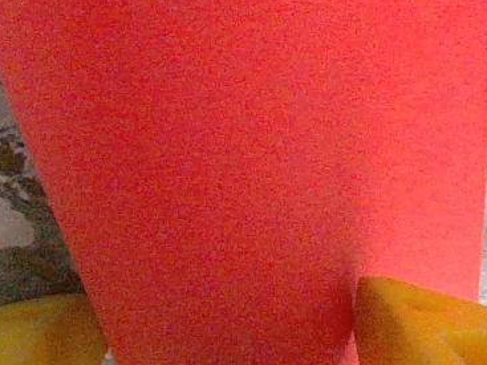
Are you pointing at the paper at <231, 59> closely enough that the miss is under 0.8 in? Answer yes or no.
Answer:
no
